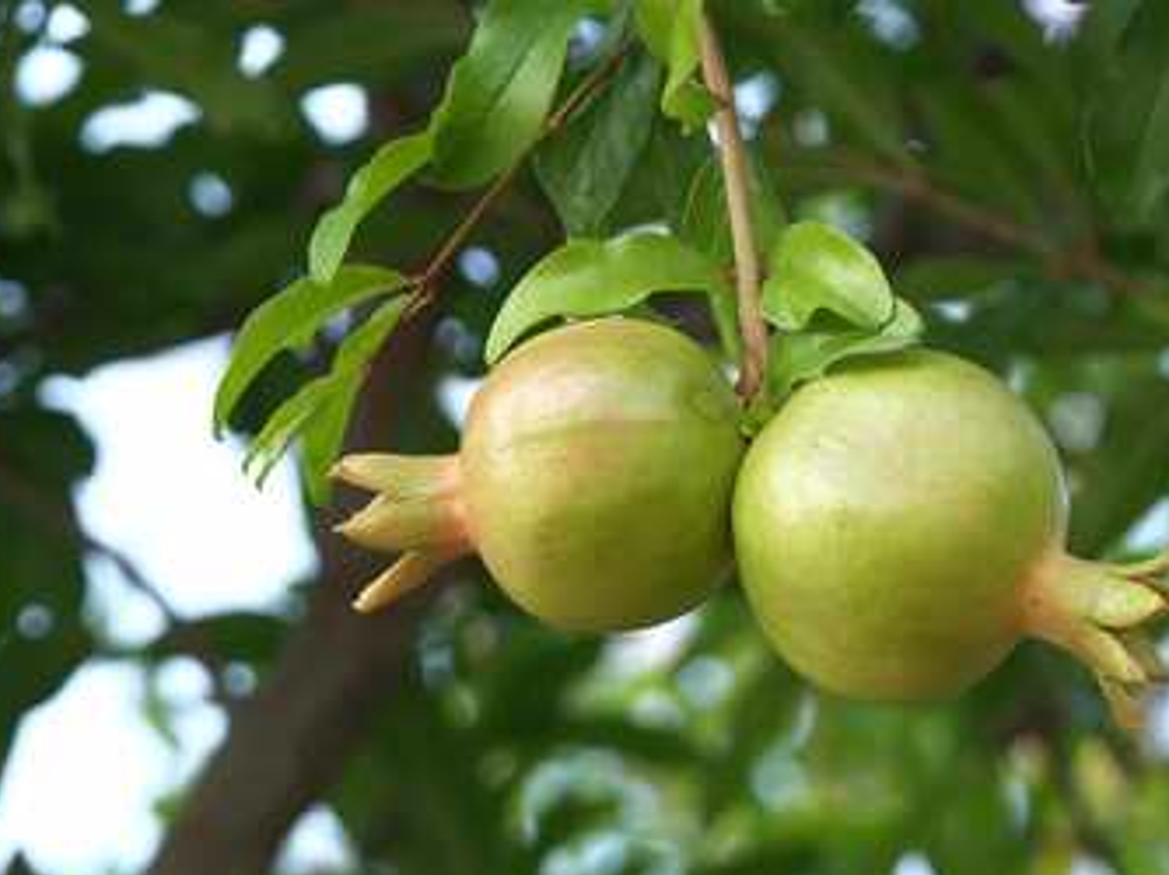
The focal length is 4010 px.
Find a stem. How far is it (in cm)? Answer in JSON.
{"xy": [736, 215], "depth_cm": 82.6}
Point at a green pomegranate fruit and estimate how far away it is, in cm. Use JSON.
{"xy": [929, 540], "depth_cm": 77.5}
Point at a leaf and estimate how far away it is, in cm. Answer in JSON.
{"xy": [600, 281], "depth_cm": 82.5}
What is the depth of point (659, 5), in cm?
84.4
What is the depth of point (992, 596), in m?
0.786
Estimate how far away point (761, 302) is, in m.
0.820
